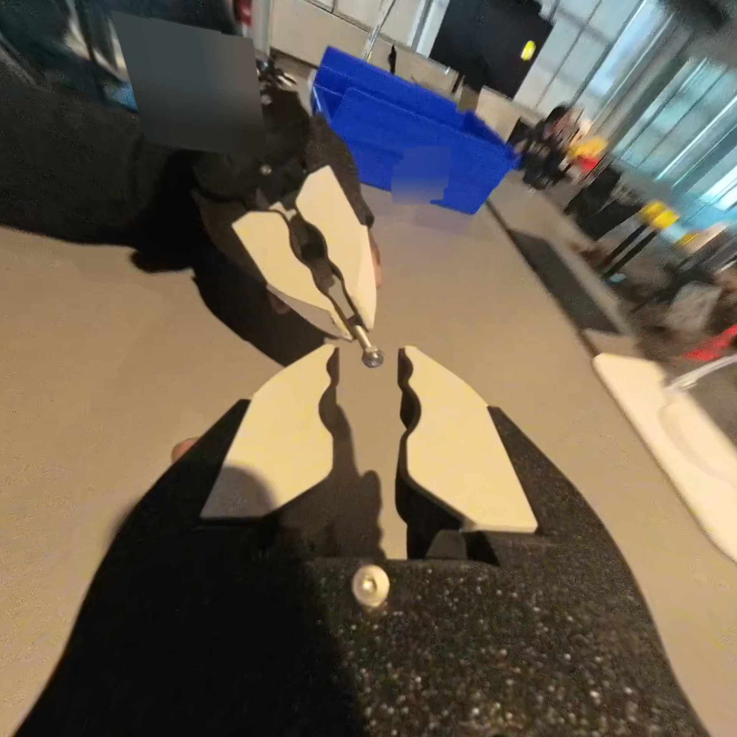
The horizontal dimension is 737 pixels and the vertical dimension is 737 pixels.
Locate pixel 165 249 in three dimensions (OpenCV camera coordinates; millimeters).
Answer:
(-169, -99, 258)

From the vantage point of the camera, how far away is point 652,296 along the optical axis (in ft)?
11.90

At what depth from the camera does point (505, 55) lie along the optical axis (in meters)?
4.46

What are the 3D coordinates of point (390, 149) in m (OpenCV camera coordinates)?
(0.031, -0.305, 0.431)

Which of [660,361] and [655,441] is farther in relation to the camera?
[660,361]

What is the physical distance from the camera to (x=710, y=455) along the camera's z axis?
12.69 inches

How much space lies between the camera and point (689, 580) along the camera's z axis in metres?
0.23

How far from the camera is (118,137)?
213 mm

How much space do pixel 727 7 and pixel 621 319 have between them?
7316 millimetres

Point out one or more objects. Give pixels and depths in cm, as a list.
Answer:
- nut (372,357): 14.6 cm
- bolt (361,339): 16.2 cm
- white board (678,430): 33.1 cm

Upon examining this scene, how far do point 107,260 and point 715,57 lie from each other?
8.27 meters

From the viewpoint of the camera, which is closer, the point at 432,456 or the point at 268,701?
the point at 268,701

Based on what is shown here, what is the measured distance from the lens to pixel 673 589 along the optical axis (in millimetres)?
222

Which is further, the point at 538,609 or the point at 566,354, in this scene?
the point at 566,354

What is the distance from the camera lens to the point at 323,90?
50.4cm

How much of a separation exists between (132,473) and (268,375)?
3.65 inches

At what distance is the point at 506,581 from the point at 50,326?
0.26 metres

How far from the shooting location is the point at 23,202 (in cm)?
21.2
